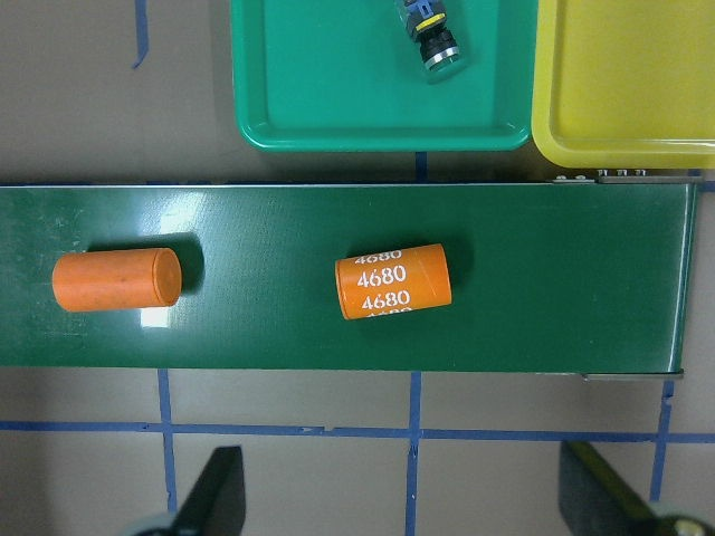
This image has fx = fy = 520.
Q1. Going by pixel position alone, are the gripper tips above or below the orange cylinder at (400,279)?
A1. In the camera image, the gripper tips are below the orange cylinder at (400,279).

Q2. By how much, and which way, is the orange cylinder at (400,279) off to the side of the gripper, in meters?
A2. Roughly 0.017 m right.

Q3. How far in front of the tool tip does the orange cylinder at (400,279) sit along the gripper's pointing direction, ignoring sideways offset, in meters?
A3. I'd say 0.223 m.

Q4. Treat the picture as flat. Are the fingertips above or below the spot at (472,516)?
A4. In the picture, the fingertips are above the spot at (472,516).

